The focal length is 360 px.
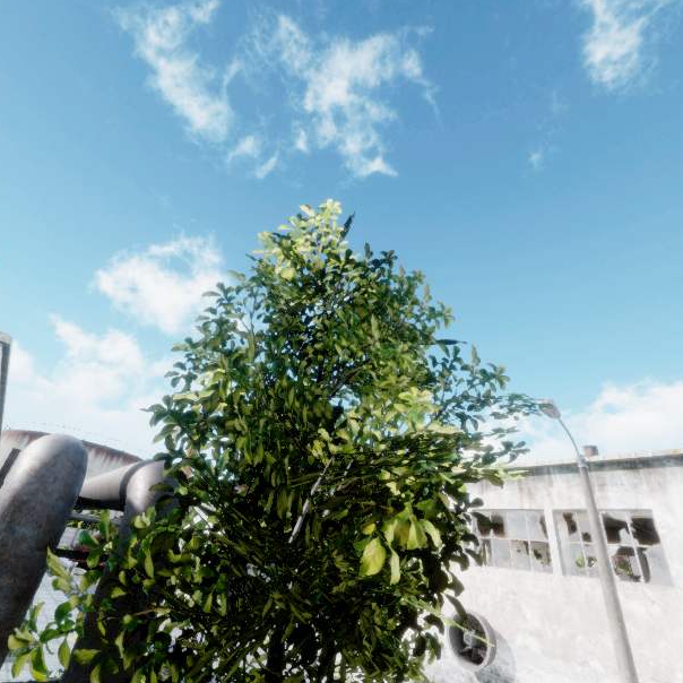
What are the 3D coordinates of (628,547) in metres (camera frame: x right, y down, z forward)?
(20.41, 14.68, 26.20)

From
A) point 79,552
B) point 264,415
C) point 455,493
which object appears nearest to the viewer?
point 455,493

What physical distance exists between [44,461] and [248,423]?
2.70 meters

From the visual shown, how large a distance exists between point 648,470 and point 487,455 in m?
18.3

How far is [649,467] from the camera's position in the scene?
1511cm

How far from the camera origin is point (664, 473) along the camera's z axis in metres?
14.7

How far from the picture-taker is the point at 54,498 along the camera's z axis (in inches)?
121

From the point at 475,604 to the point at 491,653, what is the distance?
6.19 ft

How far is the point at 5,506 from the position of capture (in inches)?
113

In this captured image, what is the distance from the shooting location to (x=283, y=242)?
16.2 feet

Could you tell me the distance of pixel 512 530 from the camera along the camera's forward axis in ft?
114

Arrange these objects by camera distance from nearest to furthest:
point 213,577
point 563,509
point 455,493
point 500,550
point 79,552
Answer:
point 455,493
point 213,577
point 79,552
point 563,509
point 500,550

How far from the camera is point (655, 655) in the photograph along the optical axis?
42.2 ft

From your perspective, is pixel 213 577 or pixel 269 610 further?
pixel 213 577

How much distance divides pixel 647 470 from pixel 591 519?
5308mm

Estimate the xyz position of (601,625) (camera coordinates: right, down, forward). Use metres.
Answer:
(9.99, 10.95, 14.17)

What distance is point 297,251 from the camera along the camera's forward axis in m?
5.06

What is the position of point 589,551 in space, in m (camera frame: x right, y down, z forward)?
(20.17, 17.04, 29.87)

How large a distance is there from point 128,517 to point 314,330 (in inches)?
104

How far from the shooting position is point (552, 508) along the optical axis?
17.0 m

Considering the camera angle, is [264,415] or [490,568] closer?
[264,415]

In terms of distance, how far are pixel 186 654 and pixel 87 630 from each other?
3.68 feet

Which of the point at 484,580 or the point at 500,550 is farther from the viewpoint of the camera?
the point at 500,550
